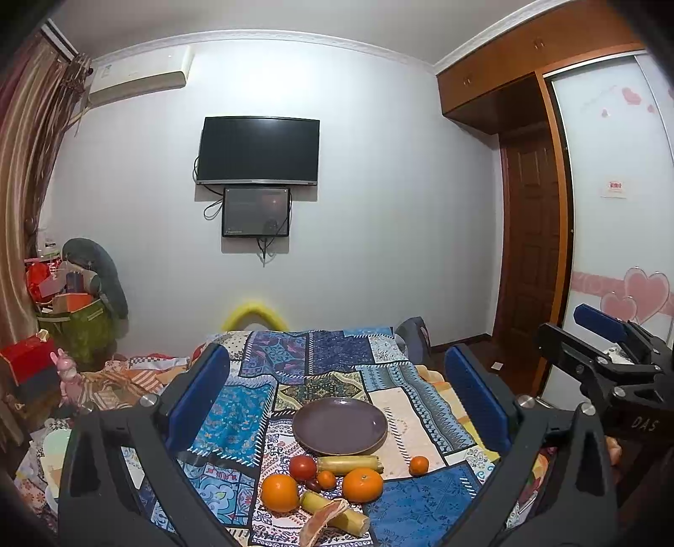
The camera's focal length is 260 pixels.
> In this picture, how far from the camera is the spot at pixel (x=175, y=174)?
128 cm
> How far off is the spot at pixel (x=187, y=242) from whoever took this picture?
137 cm
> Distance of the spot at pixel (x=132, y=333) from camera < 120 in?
yes
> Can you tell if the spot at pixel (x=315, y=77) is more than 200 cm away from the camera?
no
